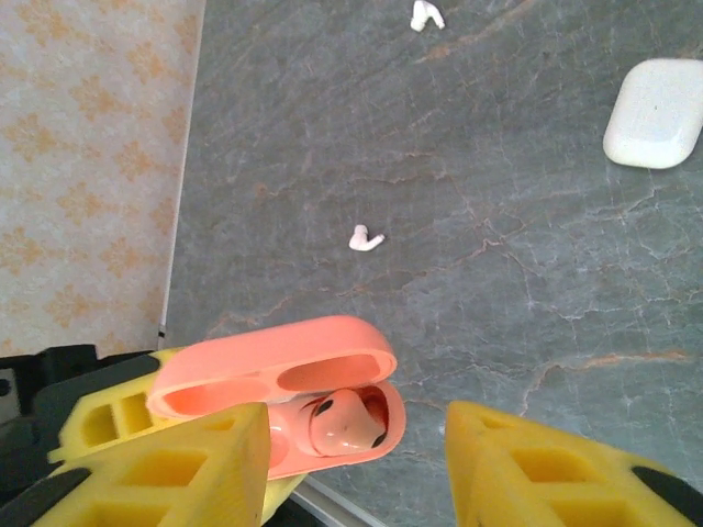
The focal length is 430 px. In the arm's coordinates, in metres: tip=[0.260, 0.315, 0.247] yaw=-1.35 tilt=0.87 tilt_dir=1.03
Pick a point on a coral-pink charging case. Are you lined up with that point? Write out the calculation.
Coral-pink charging case: pixel (287, 367)
Spot straight below the gripper: (596, 344)
Gap right in the picture ≈ -0.014 m
Gap up in the picture ≈ 0.011 m, after correcting for the viewing angle (in raw pixels, the point is below the landing spot)
Picture right, in the arm's axes = (cos(yaw), sin(yaw)) = (cos(-1.35), sin(-1.35)) = (0.219, -0.976)
Picture up, in the arm's axes = (-sin(yaw), cos(yaw)) = (0.976, 0.219)
Move = gap right × picture right + gap up × picture up = -0.014 × (0.219, -0.976) + 0.011 × (0.976, 0.219) = (0.008, 0.016) m
Goal = tip + move = (0.260, 0.315) + (0.008, 0.016) = (0.268, 0.331) m
Length of the move = √(0.008² + 0.016²) = 0.018 m
Lined up (within 0.02 m)? 0.018 < 0.02, so yes
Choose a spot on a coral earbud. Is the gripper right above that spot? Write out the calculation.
Coral earbud: pixel (345, 427)
Spot straight below the gripper: (596, 344)
Gap right in the picture ≈ -0.009 m
Gap up in the picture ≈ -0.004 m
Picture right, in the arm's axes = (cos(yaw), sin(yaw)) = (cos(-1.35), sin(-1.35)) = (0.219, -0.976)
Picture up, in the arm's axes = (-sin(yaw), cos(yaw)) = (0.976, 0.219)
Move = gap right × picture right + gap up × picture up = -0.009 × (0.219, -0.976) + (-0.004) × (0.976, 0.219) = (-0.006, 0.008) m
Goal = tip + move = (0.260, 0.315) + (-0.006, 0.008) = (0.254, 0.323) m
Length of the move = √((-0.006)² + 0.008²) = 0.010 m
Lined up (within 0.02 m)? 0.010 < 0.02, so yes
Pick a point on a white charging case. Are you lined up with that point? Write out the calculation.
White charging case: pixel (655, 125)
Spot straight below the gripper: (596, 344)
Gap right in the picture ≈ 0.040 m
Gap up in the picture ≈ 0.124 m
Picture right, in the arm's axes = (cos(yaw), sin(yaw)) = (cos(-1.35), sin(-1.35)) = (0.219, -0.976)
Picture up, in the arm's axes = (-sin(yaw), cos(yaw)) = (0.976, 0.219)
Move = gap right × picture right + gap up × picture up = 0.040 × (0.219, -0.976) + 0.124 × (0.976, 0.219) = (0.130, -0.012) m
Goal = tip + move = (0.260, 0.315) + (0.130, -0.012) = (0.390, 0.303) m
Length of the move = √(0.130² + (-0.012)²) = 0.131 m
Lined up (within 0.02 m)? 0.131 ≥ 0.02, so no
